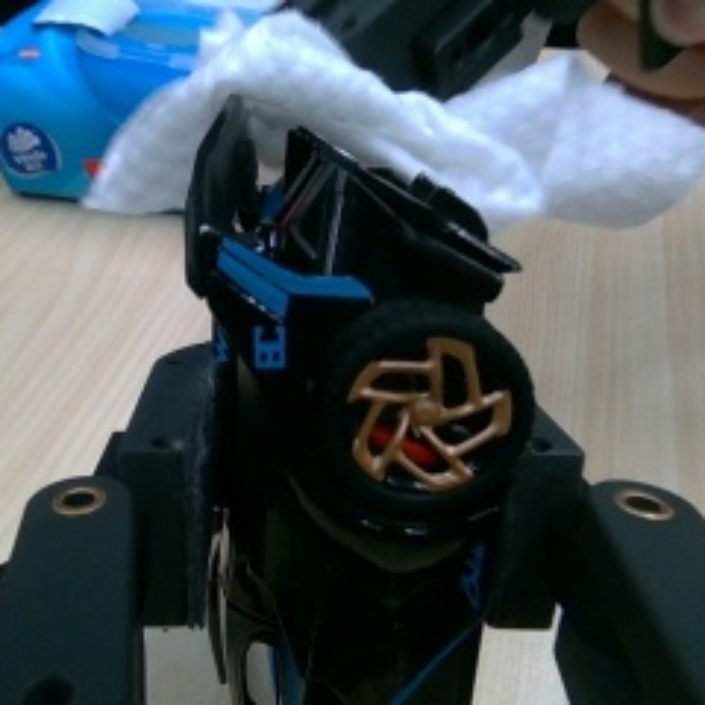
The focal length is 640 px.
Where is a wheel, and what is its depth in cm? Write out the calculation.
Location: (427, 386)
Endpoints: (416, 533), (432, 302)
Apparent span = √((432 − 416)² + (533 − 302)²) = 232 px
True span ≈ 2.7 cm
Depth = focal length × true span / apparent span = 640 × 2.7 / 232 = 7.4 cm
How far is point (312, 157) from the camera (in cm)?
8.1
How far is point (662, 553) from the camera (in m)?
0.06
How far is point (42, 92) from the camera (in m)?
0.30
